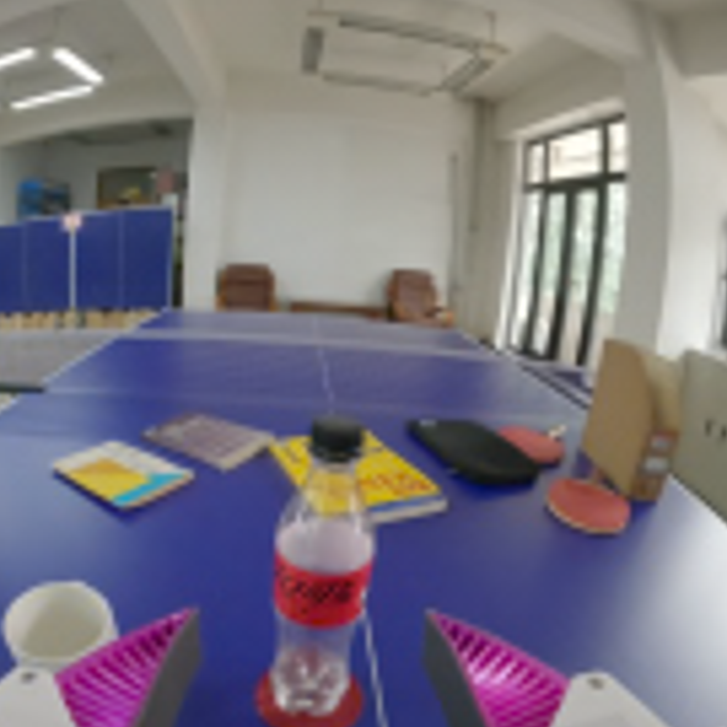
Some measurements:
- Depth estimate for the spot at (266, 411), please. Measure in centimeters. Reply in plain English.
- The camera is separated from the spot at (266, 411) by 99.2 centimeters.
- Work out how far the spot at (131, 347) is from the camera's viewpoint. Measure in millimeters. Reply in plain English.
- The spot at (131, 347) appears at a camera distance of 1405 millimeters.
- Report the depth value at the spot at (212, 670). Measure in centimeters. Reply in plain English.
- The spot at (212, 670) is at a depth of 33.2 centimeters.
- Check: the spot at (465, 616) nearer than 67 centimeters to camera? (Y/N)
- Y.
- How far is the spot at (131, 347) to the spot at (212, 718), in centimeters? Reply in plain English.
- distance from the spot at (131, 347) to the spot at (212, 718) is roughly 133.7 centimeters
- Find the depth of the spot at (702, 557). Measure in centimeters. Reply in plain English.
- The spot at (702, 557) has a depth from the camera of 57.0 centimeters.
